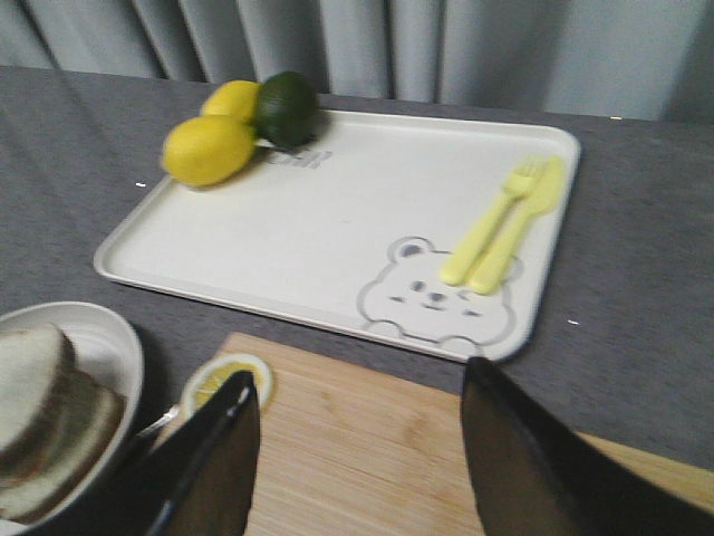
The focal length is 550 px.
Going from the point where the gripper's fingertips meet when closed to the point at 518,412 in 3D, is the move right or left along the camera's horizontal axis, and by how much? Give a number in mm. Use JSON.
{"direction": "right", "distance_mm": 24}

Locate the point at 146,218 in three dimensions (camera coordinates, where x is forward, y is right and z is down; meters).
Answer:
(0.530, -0.199, -0.035)

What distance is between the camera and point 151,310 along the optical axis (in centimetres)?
45.2

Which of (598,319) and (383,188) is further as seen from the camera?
(383,188)

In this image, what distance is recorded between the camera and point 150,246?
1.658 ft

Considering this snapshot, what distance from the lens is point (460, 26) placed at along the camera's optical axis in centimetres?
53.4

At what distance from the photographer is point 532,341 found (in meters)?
0.38

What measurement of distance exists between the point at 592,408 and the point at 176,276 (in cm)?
33.5

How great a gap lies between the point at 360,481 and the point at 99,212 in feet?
1.30

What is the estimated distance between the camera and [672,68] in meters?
0.50

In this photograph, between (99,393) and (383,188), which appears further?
(383,188)

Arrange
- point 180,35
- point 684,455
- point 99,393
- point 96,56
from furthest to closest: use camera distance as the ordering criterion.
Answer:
1. point 96,56
2. point 180,35
3. point 99,393
4. point 684,455

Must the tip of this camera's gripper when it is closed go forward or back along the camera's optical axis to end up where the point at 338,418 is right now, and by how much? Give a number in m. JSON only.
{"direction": "forward", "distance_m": 0.226}

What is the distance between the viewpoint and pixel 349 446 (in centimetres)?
32.9

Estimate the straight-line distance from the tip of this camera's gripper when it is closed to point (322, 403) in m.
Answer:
0.24

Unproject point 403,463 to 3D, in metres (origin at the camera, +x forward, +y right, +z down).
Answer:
(0.317, 0.029, 0.120)

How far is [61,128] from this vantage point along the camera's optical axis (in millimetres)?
692

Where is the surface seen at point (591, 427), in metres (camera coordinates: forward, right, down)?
(0.330, 0.142, 0.102)

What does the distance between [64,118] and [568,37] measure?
604mm

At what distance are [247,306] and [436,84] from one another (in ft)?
1.09

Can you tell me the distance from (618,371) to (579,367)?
0.02 m

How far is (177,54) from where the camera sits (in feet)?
2.40

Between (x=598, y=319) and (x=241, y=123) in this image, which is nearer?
(x=598, y=319)

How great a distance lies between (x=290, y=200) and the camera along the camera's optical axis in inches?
20.42

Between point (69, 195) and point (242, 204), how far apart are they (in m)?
0.20

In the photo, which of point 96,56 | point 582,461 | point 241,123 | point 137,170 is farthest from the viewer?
point 96,56

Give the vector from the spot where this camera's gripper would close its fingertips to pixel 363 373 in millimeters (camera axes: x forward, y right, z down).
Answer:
(244, 3, 46)
